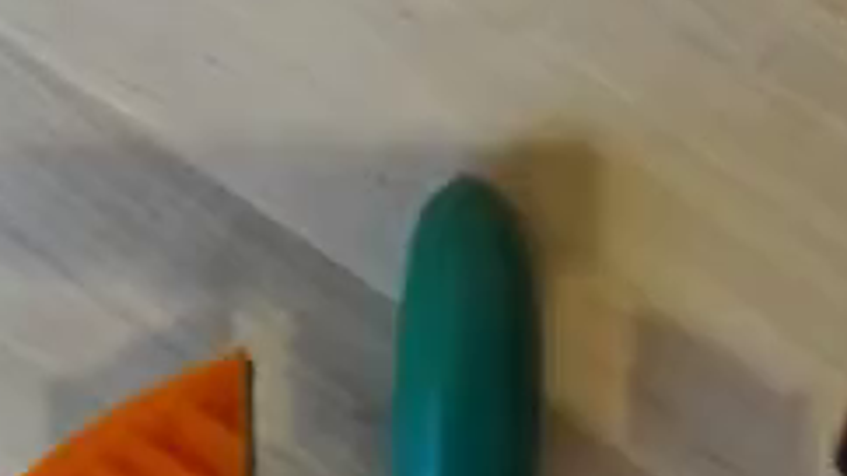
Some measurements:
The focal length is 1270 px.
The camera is 0.31 m above the tabletop.
